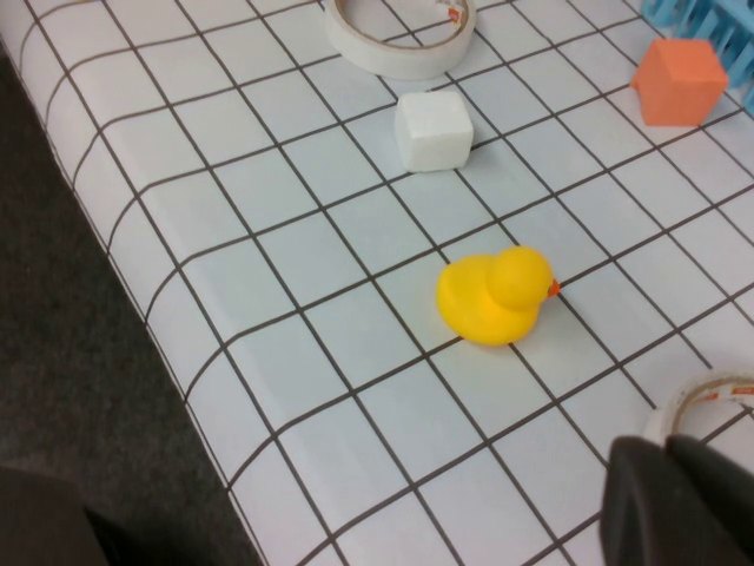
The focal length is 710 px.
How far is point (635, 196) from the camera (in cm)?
41.7
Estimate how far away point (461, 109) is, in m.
0.390
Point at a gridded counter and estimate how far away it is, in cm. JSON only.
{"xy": [293, 236], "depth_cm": 36.6}
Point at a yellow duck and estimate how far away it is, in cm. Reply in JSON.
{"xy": [494, 294], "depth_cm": 32.6}
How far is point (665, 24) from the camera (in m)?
0.508
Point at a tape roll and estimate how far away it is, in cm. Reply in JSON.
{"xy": [695, 399], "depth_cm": 32.7}
